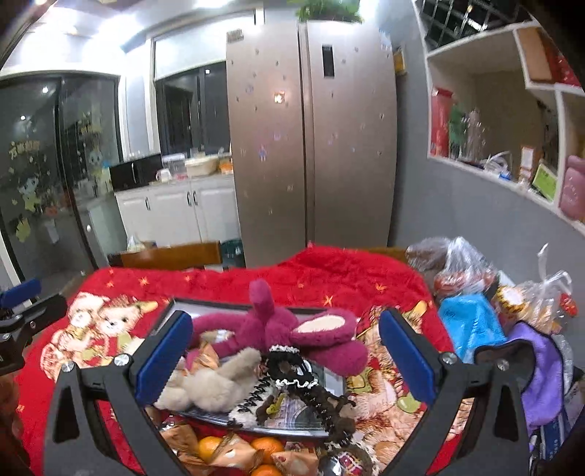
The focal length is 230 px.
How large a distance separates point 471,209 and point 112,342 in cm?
107.6

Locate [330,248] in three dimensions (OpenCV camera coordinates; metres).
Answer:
(0.103, 0.009, 0.521)

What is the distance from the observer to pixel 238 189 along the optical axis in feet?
3.940

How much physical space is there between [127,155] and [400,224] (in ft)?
8.323

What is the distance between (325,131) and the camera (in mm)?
1023

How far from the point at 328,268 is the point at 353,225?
0.830 meters

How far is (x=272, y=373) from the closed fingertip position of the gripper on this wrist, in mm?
167

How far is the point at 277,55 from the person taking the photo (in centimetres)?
83.8

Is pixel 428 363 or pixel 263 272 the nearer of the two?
pixel 428 363

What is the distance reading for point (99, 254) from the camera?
1587mm

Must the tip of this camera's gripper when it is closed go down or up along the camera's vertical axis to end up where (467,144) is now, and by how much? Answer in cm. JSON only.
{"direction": "up", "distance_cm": 42.7}

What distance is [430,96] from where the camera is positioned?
675 mm

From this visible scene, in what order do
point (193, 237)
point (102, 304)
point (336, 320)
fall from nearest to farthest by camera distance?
point (336, 320) → point (102, 304) → point (193, 237)

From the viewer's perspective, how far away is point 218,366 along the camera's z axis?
0.240 m

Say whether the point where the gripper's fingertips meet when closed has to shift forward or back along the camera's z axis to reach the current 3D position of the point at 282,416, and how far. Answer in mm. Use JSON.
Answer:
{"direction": "forward", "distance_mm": 92}

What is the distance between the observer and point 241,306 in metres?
0.373

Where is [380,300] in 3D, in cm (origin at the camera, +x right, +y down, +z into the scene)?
(17.8, 10.5, 38.9)

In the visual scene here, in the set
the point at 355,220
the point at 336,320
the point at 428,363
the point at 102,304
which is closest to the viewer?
the point at 428,363

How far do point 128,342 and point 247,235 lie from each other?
104.8 cm

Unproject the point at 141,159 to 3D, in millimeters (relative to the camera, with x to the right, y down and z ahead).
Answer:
(-1243, -733, 1536)

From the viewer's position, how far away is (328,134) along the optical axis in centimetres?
102.9

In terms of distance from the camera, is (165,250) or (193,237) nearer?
(165,250)

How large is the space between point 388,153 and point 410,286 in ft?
2.925

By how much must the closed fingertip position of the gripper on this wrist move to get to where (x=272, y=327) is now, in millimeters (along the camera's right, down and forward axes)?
(-18, 65, 137)

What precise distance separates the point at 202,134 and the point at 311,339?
2136 millimetres

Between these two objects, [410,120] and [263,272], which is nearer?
[263,272]

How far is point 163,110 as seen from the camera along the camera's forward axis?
5.645 feet
